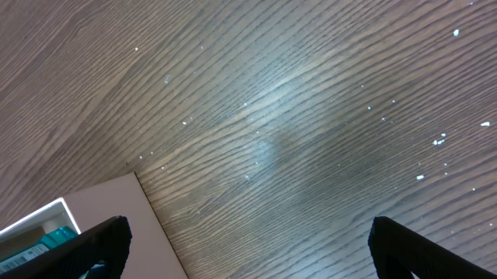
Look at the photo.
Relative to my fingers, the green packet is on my left.
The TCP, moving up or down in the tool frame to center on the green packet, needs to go 7.4 in down.
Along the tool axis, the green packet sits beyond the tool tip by 6.9 in.
